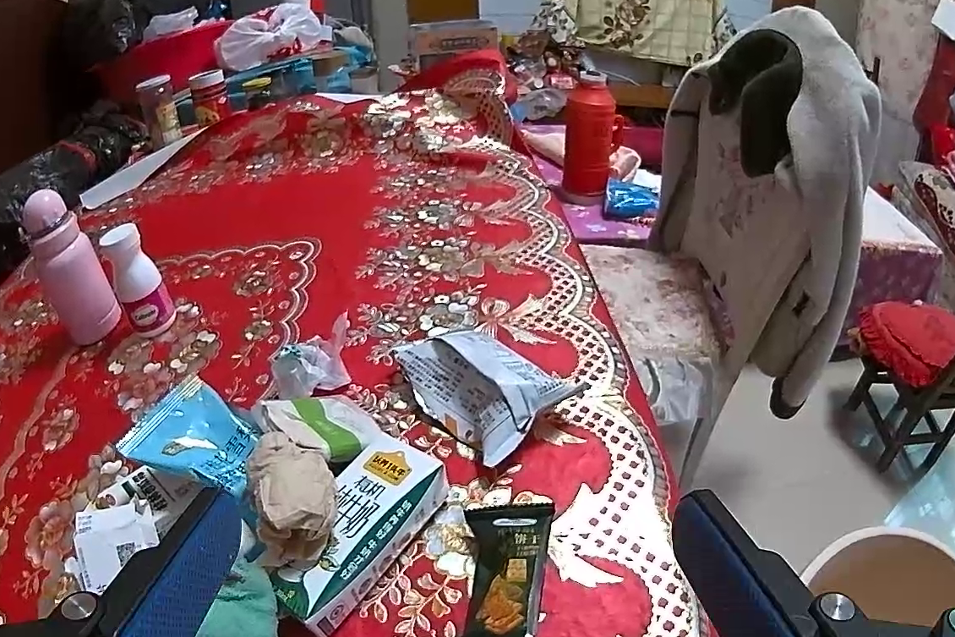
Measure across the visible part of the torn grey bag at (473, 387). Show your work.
Actual size: about 7.3 cm
Edges: (441, 427), (507, 347)
Size in pixels = sqrt((507 - 441)^2 + (427 - 347)^2) = 104 px
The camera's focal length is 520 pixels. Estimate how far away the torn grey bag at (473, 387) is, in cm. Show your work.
Distance = focal length * actual size / size in pixels = 520 * 7.3 / 104 = 36.5 cm
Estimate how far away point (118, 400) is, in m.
0.400
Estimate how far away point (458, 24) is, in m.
0.779
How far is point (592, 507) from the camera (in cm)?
30.6
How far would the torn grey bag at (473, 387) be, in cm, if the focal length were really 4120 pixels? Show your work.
Distance = focal length * actual size / size in pixels = 4120 * 7.3 / 104 = 289.2 cm
